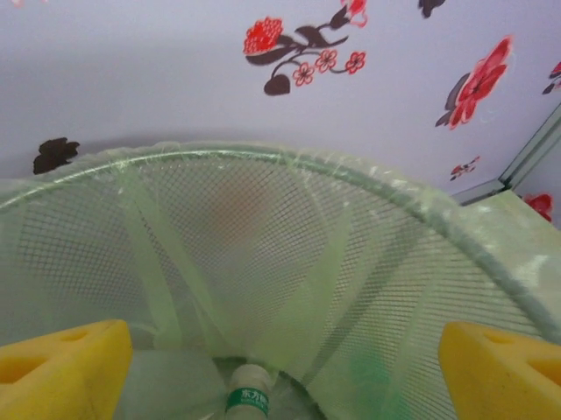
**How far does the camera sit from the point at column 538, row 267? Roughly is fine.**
It's 6 inches away.

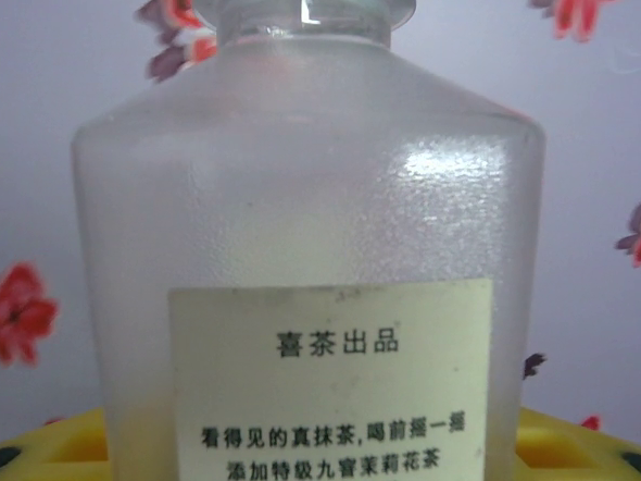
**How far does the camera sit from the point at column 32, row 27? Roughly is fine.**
It's 13 inches away.

